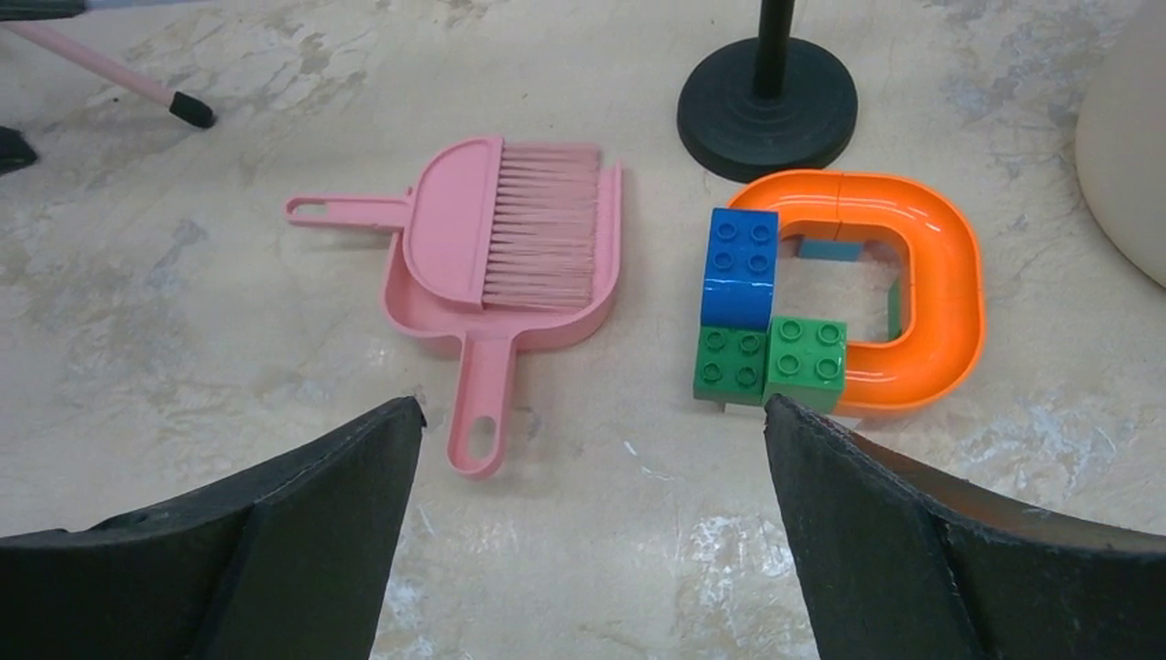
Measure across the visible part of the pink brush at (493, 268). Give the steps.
Actual size ≈ 15.9 cm
Opposite edges: (402, 330), (620, 183)
Size in pixels = √((620 - 402)² + (330 - 183)²) = 263 px
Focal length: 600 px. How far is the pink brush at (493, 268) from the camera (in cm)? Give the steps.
Depth = focal length · actual size / size in pixels = 600 · 15.9 / 263 = 36.3 cm
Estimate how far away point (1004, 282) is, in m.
0.313
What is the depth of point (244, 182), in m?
0.434
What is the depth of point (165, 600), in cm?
6.0
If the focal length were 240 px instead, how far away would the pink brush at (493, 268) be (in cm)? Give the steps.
Depth = focal length · actual size / size in pixels = 240 · 15.9 / 263 = 14.5 cm
